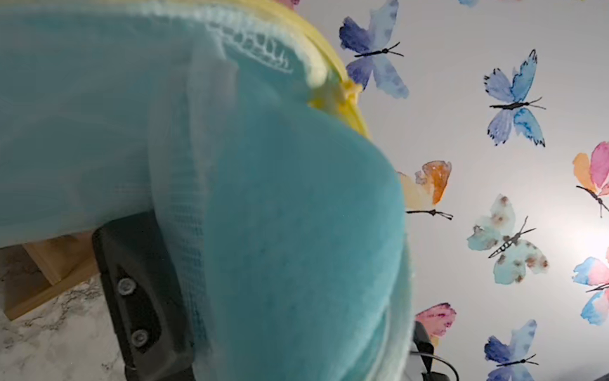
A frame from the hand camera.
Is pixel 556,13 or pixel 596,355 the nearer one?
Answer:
pixel 556,13
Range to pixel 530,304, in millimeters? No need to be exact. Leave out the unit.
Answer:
807
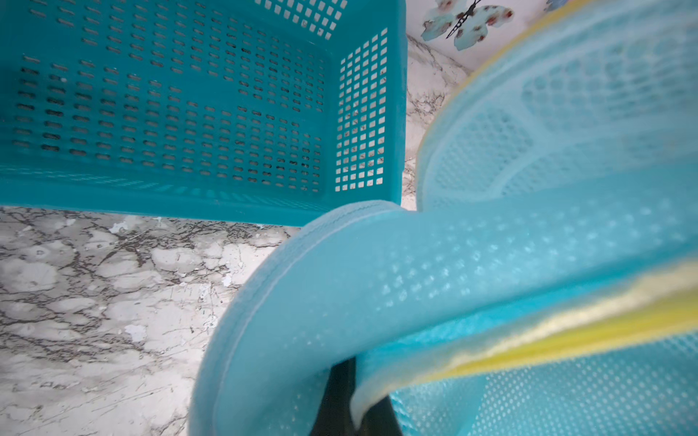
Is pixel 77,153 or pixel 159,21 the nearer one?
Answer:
pixel 77,153
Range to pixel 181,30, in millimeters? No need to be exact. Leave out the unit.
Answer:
245
